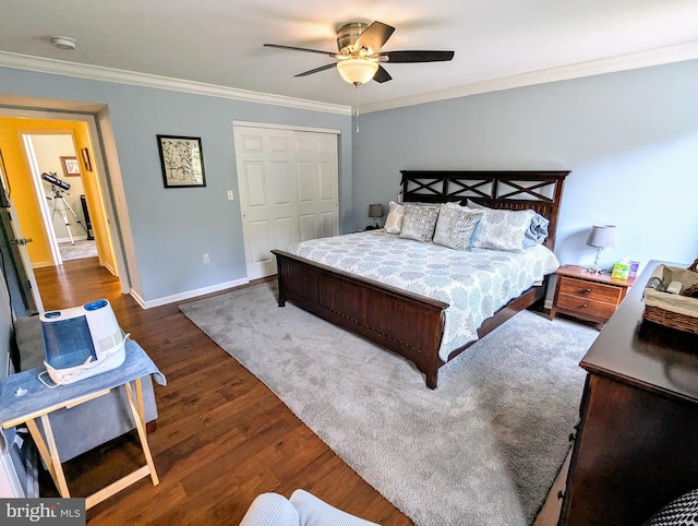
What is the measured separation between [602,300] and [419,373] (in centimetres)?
188

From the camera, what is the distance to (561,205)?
3361 millimetres

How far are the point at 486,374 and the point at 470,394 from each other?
0.98ft

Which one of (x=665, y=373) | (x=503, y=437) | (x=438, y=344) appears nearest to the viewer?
(x=665, y=373)

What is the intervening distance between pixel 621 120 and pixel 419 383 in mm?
2939

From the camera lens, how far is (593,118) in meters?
3.04

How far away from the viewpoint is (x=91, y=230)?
7527 millimetres

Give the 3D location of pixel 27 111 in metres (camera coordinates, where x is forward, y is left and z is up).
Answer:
(3.25, 3.21, 1.51)

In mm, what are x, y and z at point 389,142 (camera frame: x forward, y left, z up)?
(4754, -598, 1761)

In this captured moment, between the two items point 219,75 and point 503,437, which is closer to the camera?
point 503,437

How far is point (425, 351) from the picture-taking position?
2320 mm

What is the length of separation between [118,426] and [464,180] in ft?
13.1

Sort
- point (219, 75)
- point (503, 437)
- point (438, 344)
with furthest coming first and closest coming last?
1. point (219, 75)
2. point (438, 344)
3. point (503, 437)

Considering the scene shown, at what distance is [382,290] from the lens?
2.50 m

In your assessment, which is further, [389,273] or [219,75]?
[219,75]

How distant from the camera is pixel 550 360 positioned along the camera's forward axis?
262cm

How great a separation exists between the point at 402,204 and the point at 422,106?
130cm

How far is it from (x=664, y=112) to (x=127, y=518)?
4.52 m

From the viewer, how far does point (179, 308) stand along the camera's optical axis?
3.69 m

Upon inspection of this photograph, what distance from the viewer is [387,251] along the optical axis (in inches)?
126

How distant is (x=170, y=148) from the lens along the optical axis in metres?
3.60

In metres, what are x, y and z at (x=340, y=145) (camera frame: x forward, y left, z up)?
(5.25, 0.13, 1.89)

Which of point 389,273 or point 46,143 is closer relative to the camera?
point 389,273
